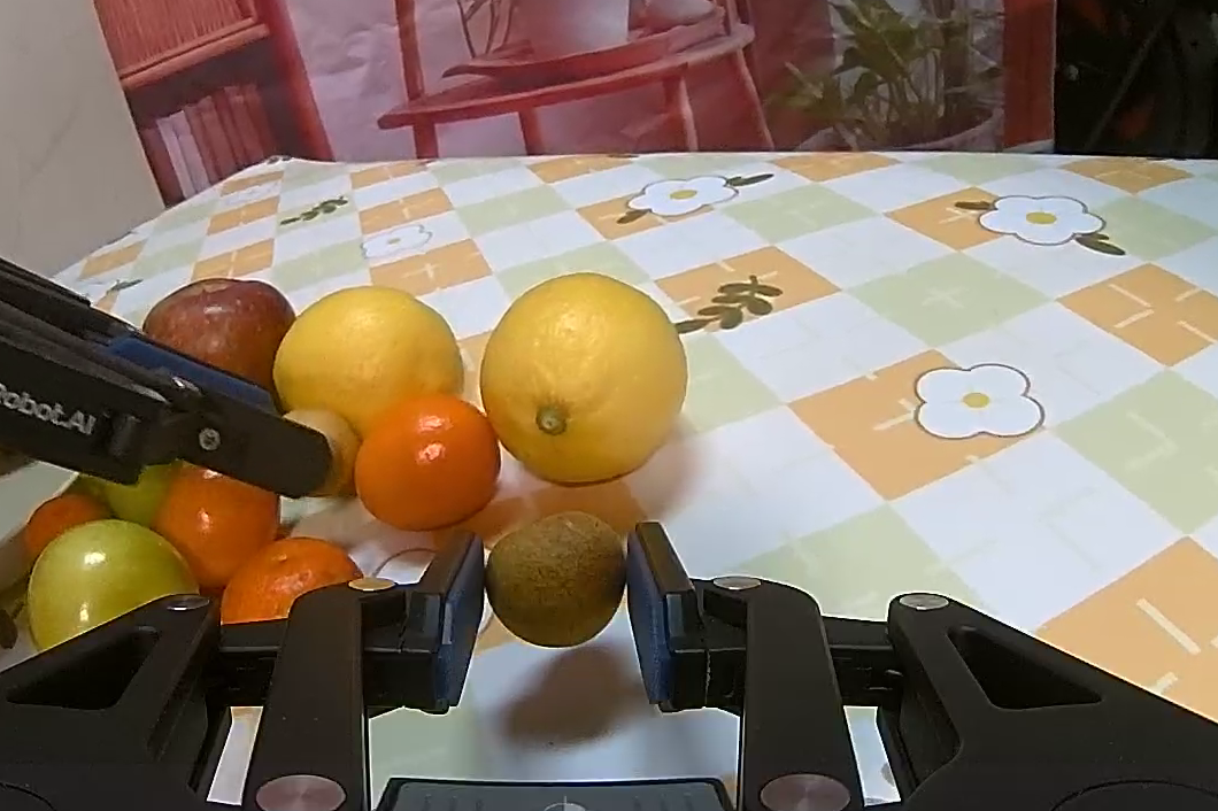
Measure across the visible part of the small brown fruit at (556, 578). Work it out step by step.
Actual span ~ 2.3 cm
Opposite edges: (556, 514), (556, 649)
Span in pixels = 649 - 514 = 135 px
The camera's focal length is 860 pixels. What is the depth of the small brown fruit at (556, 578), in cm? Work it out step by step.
Depth = focal length * actual span / span in pixels = 860 * 2.3 / 135 = 14.7 cm
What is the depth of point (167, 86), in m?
0.87
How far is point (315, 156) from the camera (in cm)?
95.3
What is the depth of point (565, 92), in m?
0.99
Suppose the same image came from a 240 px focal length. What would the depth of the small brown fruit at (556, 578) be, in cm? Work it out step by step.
Depth = focal length * actual span / span in pixels = 240 * 2.3 / 135 = 4.1 cm
